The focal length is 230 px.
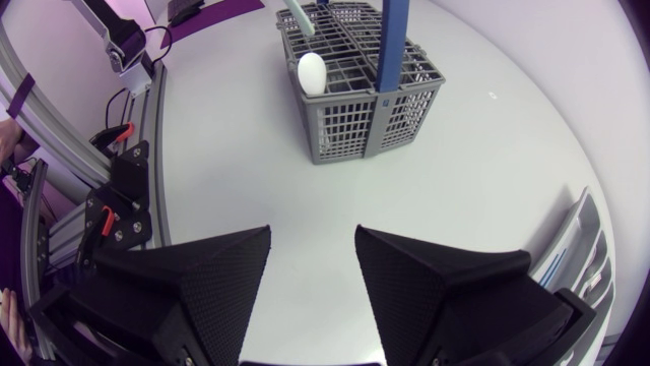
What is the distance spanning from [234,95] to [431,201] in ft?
1.15

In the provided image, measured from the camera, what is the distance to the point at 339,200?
0.27 m

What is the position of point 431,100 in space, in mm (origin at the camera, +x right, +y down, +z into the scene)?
(126, -78, 222)

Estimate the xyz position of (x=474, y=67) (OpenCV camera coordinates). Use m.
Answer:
(0.363, -0.237, 0.397)

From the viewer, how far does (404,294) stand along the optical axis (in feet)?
0.21

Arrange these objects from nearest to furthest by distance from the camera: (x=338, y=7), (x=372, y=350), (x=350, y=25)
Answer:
1. (x=372, y=350)
2. (x=350, y=25)
3. (x=338, y=7)

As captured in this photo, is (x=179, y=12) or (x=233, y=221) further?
(x=179, y=12)

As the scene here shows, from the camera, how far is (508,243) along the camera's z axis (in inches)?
8.76

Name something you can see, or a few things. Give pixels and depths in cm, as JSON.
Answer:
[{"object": "white spoon", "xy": [312, 74], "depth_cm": 17.1}, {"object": "basket", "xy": [376, 112], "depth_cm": 20.9}]

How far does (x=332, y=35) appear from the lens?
0.780 ft

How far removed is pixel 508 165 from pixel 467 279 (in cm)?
36.9

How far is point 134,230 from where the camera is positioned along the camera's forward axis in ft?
0.69

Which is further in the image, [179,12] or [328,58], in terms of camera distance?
[179,12]

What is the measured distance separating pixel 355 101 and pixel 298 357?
26.5 centimetres

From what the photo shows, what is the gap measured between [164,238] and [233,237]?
22.8 centimetres

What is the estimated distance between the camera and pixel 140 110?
1.062ft

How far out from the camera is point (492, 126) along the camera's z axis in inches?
12.40

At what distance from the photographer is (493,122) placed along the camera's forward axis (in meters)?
0.32
